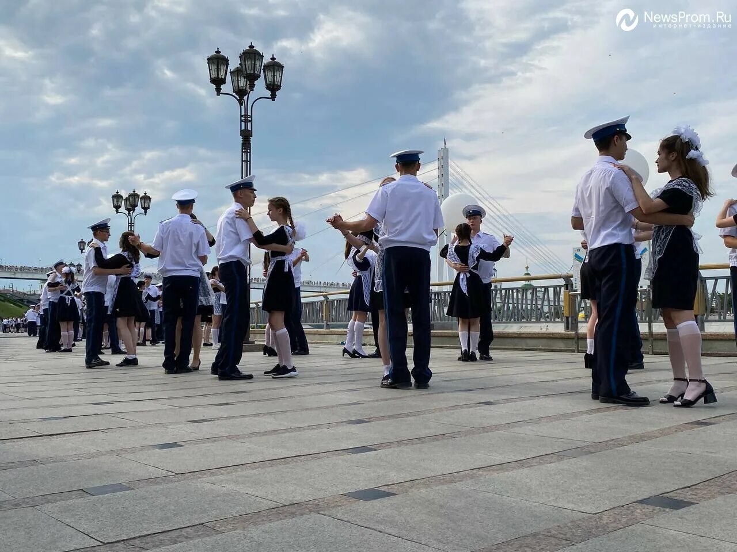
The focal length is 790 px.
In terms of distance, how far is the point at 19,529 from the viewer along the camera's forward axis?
97.1 inches

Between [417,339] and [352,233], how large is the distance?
1.12 meters

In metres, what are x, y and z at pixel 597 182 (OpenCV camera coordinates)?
(1.59, -0.65, 5.52)

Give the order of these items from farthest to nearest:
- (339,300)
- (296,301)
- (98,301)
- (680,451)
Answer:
(339,300) → (296,301) → (98,301) → (680,451)

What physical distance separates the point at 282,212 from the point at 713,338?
6.29 meters

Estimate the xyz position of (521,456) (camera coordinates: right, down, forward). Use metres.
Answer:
(0.69, 0.82, 3.58)

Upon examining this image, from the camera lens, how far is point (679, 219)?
5.21 meters

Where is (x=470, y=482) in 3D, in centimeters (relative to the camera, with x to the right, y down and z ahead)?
(40, 80, 309)

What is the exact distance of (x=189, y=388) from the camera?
703 cm

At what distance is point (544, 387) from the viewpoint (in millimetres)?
6578

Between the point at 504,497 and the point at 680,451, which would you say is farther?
the point at 680,451

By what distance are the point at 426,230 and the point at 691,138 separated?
228cm

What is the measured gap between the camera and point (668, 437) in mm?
4043

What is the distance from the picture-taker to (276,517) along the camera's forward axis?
260 cm

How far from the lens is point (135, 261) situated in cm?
1076

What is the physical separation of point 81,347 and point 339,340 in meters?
6.73

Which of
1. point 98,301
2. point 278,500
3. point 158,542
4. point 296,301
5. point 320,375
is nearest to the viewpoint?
point 158,542

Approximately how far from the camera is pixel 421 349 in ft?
22.2

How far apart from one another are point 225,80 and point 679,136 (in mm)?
12819

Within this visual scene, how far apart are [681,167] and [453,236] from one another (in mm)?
5389

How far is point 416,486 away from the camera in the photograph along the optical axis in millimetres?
3016

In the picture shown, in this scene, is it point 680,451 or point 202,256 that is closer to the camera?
point 680,451

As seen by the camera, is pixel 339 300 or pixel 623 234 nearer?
pixel 623 234
